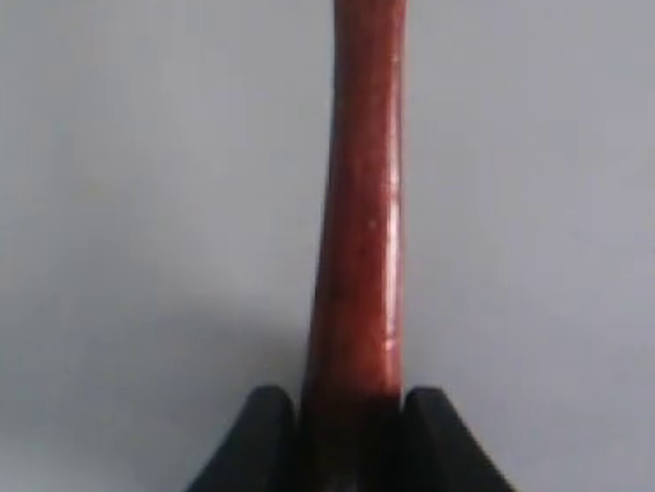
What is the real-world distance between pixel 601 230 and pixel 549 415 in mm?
28

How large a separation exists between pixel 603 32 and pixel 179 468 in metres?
0.088

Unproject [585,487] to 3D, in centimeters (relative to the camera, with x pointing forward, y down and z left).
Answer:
(12.7, 3.5, -3.8)

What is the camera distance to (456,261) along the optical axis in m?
0.124

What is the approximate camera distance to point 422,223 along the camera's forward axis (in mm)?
124

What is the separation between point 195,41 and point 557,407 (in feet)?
0.244

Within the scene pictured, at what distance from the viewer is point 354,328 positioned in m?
0.105

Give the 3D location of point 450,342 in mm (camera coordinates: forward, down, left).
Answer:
(126, 14, -18)

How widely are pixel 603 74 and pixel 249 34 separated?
0.050m

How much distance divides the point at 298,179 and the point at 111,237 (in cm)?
2.9

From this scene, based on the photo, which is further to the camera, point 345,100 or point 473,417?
point 473,417

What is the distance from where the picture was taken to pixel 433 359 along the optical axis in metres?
0.126

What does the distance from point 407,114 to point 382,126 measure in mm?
19

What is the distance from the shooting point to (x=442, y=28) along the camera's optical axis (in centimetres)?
12.1

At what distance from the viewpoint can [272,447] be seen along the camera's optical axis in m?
0.098

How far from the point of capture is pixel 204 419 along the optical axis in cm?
13.0

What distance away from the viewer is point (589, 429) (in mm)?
126

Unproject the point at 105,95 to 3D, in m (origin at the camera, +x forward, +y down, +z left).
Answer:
(0.125, -0.022, 0.032)

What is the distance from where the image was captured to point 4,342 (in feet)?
0.429

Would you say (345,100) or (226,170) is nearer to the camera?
(345,100)
